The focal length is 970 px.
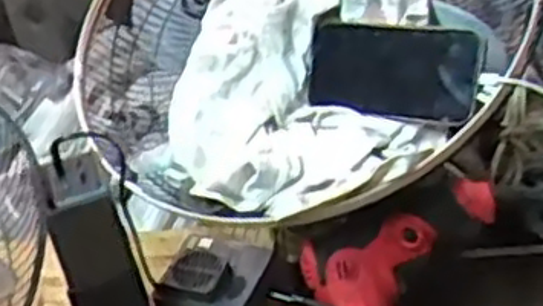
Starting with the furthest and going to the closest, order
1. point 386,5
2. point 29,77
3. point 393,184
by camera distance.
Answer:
point 29,77
point 386,5
point 393,184

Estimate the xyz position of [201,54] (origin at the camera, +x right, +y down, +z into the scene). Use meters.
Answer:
(-0.065, -0.091, 0.900)

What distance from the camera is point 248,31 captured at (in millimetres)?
882

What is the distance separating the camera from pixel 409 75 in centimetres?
81.2

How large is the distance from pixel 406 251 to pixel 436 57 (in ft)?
0.551

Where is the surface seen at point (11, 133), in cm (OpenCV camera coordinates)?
(-29.9, -2.2, 113.3)

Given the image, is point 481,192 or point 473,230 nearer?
point 481,192

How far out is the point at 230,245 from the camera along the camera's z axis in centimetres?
78.2

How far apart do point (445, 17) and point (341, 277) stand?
24.0cm

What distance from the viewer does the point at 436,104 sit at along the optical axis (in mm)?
791

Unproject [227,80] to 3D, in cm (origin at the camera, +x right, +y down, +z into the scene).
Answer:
(-4.0, -6.5, 87.6)

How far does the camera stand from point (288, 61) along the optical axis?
86.5 centimetres

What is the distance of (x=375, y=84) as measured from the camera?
0.832m

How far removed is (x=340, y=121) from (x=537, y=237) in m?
0.220

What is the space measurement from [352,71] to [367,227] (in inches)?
5.48

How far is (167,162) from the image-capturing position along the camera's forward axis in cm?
87.7

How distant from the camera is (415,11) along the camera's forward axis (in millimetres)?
840

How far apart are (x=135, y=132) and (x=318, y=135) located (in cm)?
31.0

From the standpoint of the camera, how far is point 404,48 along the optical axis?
0.819 metres

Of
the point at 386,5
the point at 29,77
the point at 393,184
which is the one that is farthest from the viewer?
the point at 29,77

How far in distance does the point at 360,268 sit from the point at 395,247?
0.116 feet

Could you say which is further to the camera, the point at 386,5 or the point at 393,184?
the point at 386,5

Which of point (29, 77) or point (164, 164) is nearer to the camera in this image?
point (164, 164)
